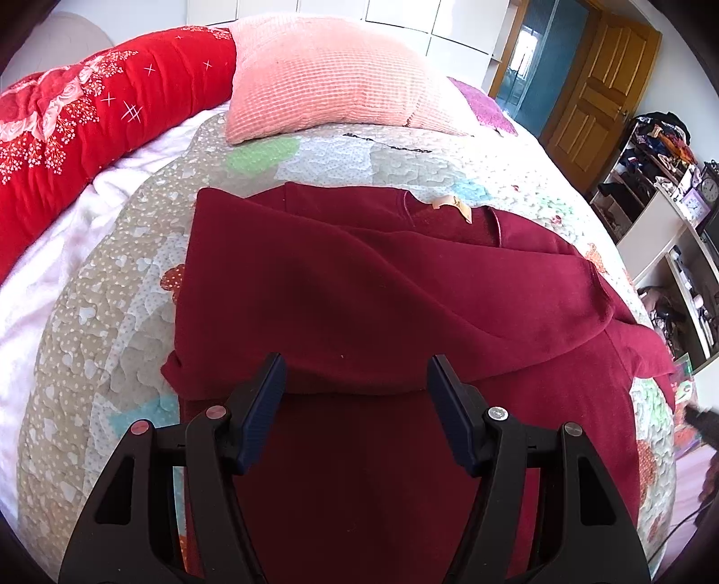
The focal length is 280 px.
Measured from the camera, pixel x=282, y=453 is 11.1 centimetres away.
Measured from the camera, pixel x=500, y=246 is 21.2 centimetres away.
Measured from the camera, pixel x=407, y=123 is 34.2 centimetres away.
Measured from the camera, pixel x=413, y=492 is 10.5 centimetres away.
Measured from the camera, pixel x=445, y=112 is 31.9 centimetres away.
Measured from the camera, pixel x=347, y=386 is 13.1 centimetres away.
